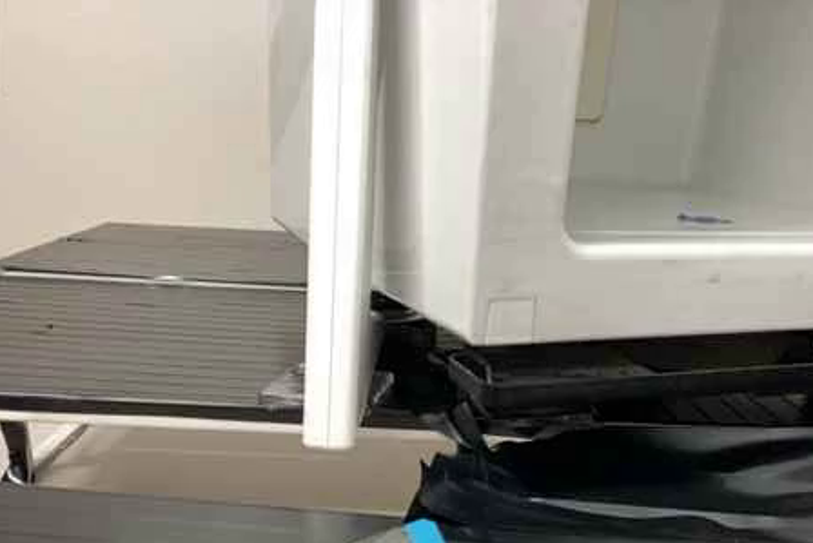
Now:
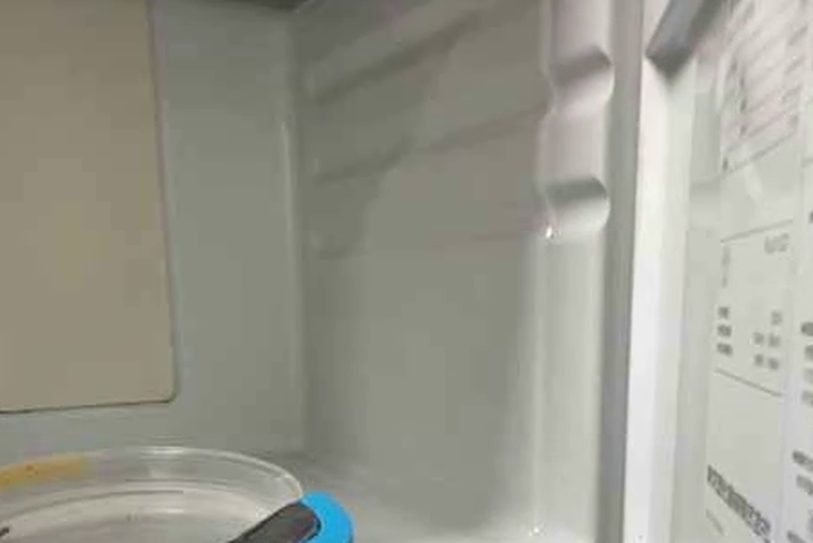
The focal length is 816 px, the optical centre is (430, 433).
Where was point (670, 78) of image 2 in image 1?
out of view
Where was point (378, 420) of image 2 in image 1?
[798, 146]
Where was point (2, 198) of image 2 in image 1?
out of view
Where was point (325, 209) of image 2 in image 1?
out of view
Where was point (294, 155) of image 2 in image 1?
out of view
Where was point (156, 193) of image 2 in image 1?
out of view
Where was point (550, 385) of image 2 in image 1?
out of view
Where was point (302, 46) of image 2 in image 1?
out of view
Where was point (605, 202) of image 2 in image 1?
out of view
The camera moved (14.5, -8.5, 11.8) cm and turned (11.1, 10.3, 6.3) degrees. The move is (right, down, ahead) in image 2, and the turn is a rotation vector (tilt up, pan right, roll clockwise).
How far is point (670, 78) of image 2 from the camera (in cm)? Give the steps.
Same point in image 1: out of view, so can't triangulate
Estimated depth ≈ 25.6 cm
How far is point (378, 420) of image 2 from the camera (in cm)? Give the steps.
Same point in image 1: (798, 146)
Lens distortion: small
Without the rotation = (798, 146) rotated by (-11.1, -10.3, -6.3) degrees = (599, 299)
Parallax in x = 599 − 378 = 221 px
Pixels from centre = 599 − 430 = 169 px
Depth = (focal length × move right − pixels from centre × move ahead) ÷ parallax = (816 × 14.5 − 169 × 11.8) ÷ 221 = (11832 − 1994.2) ÷ 221 = 9837.8 ÷ 221 = 44.5 cm
